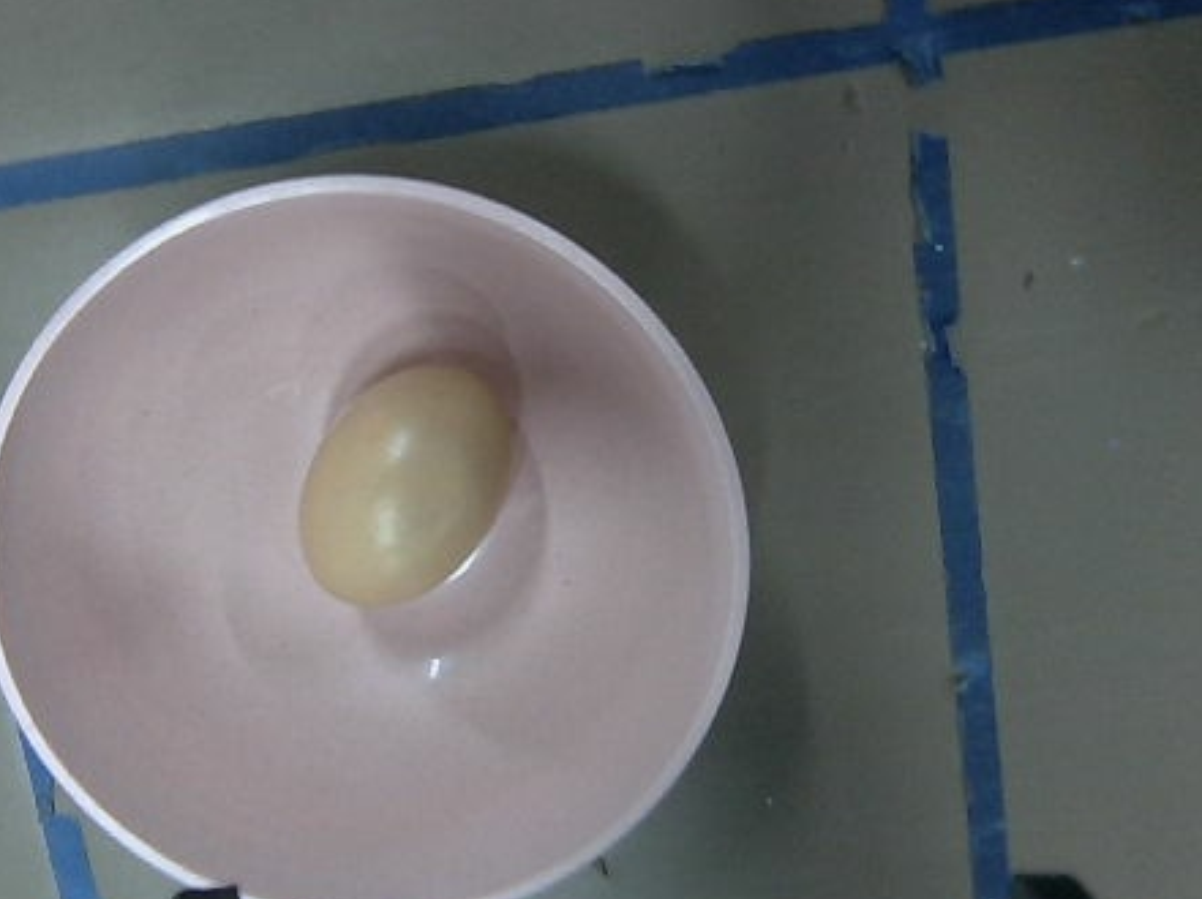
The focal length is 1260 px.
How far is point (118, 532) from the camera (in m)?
0.28
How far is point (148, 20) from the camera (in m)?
0.29
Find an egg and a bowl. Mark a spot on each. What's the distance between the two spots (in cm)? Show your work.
Egg: pixel (410, 472), depth ≈ 27.6 cm
Bowl: pixel (415, 761), depth ≈ 29.7 cm
Offset across the image ≈ 6.8 cm
Depth offset = 29.7 - 27.6 = 2.1 cm
Distance = √(offset across the image² + depth offset²) = √(6.8² + 2.1²) = 7.1 cm
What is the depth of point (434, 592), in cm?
31.1
